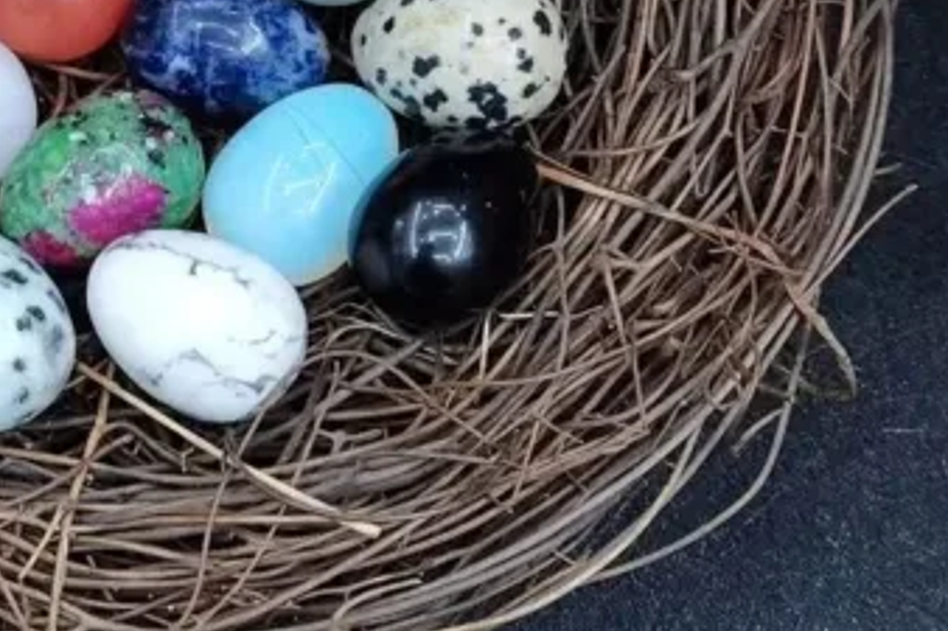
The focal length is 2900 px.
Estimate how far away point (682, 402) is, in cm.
37.6
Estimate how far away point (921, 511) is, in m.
0.396
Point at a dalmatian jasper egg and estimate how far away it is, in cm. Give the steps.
Pixel: (464, 51)
Endpoints: (354, 40), (565, 60)
Size in pixels = √((565 − 354)² + (60 − 40)²) = 212 px
Real size ≈ 2.8 cm
Depth = focal length × real size / size in pixels = 2900 × 2.8 / 212 = 38.3 cm
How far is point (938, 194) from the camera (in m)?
0.411
